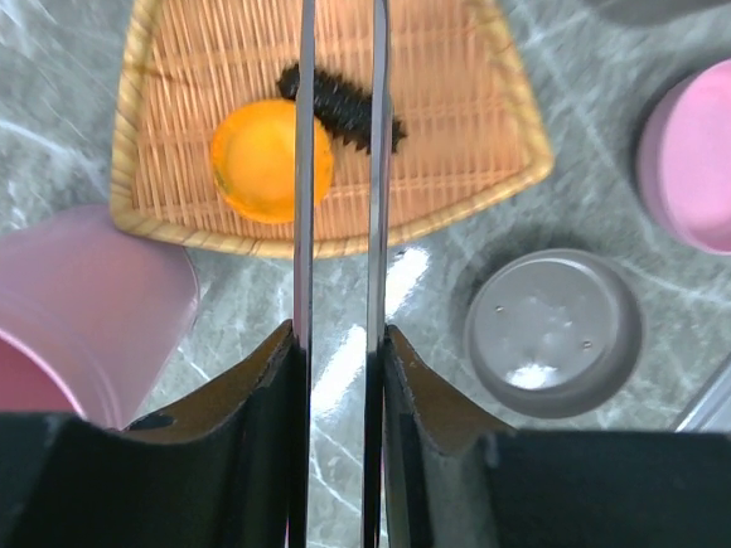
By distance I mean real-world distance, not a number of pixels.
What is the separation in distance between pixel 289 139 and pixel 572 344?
0.742 feet

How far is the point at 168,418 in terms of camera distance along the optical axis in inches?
2.98

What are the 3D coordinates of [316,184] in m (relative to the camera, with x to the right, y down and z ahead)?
(-0.025, -0.047, 0.259)

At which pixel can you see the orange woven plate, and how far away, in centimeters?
(465, 158), 27.7 centimeters

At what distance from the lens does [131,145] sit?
245 millimetres

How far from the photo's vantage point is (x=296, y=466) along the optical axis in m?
0.119

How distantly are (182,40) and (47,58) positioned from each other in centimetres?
8.0

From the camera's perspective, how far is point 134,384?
0.192 m

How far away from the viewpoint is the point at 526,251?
32.2 cm

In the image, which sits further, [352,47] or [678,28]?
[678,28]

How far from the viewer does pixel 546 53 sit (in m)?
0.287

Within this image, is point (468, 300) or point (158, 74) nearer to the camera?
point (158, 74)

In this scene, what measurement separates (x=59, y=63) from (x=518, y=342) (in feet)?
1.048

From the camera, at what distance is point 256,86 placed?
0.880ft

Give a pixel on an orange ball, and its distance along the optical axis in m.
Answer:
(270, 160), 0.255 m

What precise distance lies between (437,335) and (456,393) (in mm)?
244

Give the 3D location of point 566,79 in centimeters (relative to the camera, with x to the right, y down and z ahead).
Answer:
(12.0, -11.6, 29.3)

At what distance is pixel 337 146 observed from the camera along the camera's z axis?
0.929 ft

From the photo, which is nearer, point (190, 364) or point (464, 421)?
point (464, 421)
